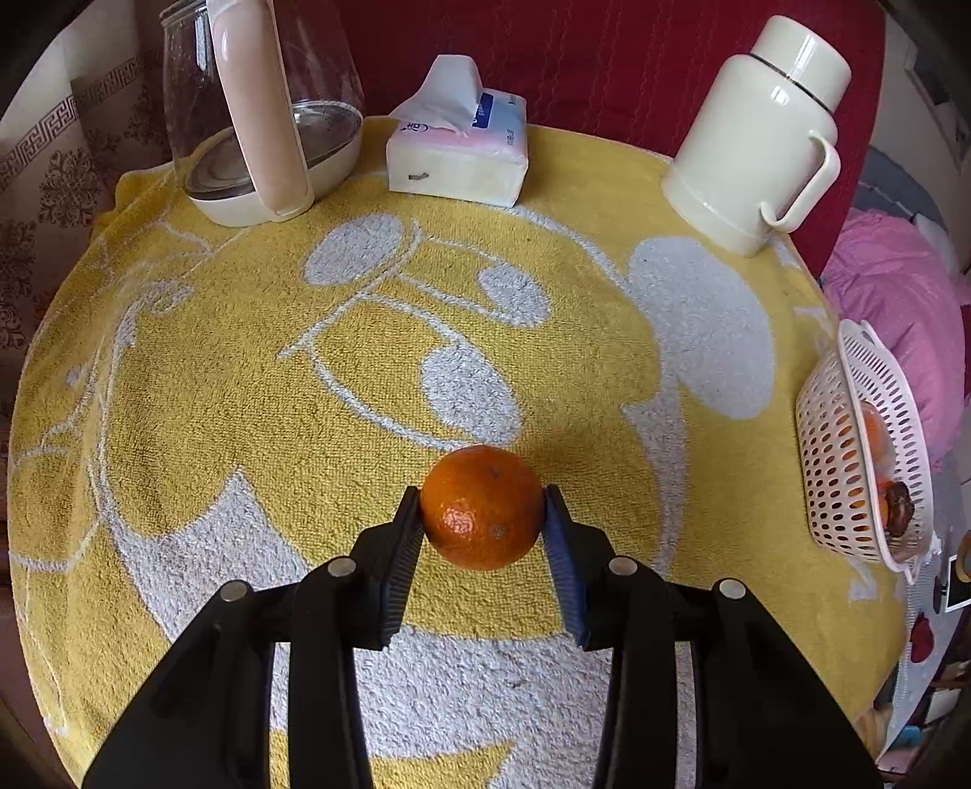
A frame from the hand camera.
Width-wise, the tangerine at pixel (480, 494) comes in at 0.04 m.
Of the whole yellow towel at pixel (230, 401) and the tangerine at pixel (480, 494), the lower depth value goes to the tangerine.
